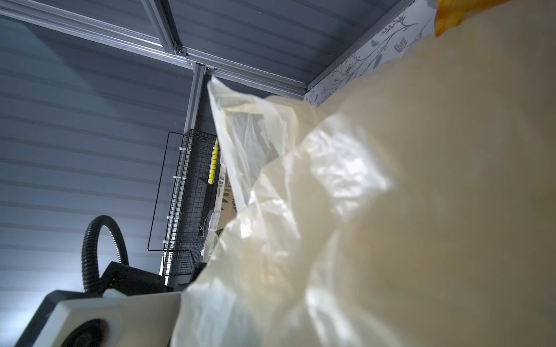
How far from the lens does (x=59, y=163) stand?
0.579 meters

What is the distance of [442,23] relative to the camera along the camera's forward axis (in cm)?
22.1

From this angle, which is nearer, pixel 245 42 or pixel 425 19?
pixel 425 19

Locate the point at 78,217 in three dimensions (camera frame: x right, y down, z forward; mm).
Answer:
(-576, 138, 592)

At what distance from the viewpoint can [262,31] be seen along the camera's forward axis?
0.496 metres

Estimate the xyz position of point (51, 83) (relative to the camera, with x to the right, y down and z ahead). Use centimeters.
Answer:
(-63.9, -23.6, 57.1)

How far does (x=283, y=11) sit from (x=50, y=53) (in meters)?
0.687

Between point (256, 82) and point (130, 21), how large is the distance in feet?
1.275

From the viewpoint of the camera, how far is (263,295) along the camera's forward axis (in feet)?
0.226

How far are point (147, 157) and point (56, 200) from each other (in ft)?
0.898

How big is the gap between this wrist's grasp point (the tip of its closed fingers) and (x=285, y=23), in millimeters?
521

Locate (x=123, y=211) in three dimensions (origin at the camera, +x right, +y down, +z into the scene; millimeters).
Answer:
(-458, 127, 619)

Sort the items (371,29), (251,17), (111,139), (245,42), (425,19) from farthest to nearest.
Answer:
(111,139) → (245,42) → (251,17) → (371,29) → (425,19)

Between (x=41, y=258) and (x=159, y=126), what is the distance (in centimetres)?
49.8

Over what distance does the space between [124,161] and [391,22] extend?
0.759 meters

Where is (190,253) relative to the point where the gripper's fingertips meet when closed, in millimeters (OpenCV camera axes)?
(-250, 207, 541)

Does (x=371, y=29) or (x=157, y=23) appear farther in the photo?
(x=157, y=23)

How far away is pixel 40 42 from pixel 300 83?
0.796 m

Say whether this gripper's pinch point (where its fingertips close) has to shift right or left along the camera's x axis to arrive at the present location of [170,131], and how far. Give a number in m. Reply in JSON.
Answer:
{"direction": "left", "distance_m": 0.321}

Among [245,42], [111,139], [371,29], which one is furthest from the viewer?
[111,139]

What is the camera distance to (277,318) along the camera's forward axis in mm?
63

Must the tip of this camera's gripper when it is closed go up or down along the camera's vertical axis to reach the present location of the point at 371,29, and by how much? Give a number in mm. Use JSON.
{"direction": "up", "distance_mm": 328}

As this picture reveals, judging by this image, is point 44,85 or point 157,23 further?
point 44,85

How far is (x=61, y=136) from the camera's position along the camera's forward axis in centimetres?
57.9

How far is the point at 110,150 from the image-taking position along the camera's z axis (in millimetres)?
608

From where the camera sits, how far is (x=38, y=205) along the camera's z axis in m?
0.568

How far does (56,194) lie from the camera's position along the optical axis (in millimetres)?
578
